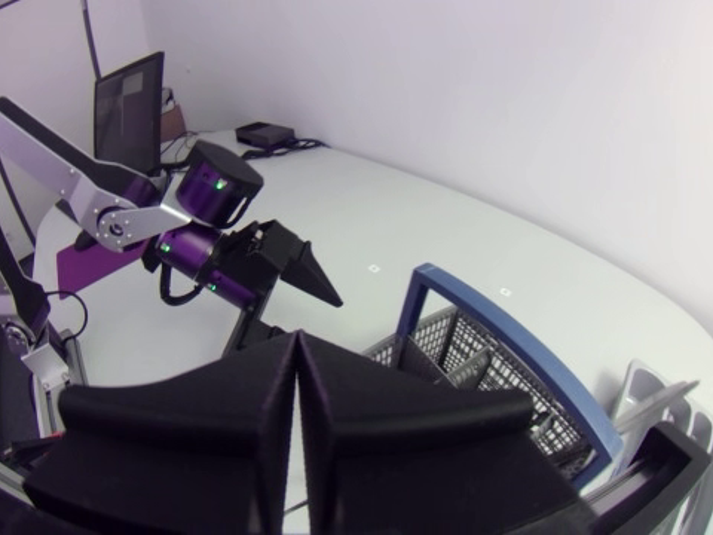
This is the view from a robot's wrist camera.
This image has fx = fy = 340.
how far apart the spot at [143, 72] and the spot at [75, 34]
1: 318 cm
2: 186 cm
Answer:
2
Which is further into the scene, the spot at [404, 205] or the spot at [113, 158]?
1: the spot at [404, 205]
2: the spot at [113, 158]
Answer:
2
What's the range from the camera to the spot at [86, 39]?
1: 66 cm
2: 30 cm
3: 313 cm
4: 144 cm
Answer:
4
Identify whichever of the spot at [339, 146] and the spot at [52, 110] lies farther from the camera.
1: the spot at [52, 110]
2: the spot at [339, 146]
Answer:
1
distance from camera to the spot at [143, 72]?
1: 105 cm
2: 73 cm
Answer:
2
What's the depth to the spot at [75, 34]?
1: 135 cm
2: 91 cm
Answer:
1
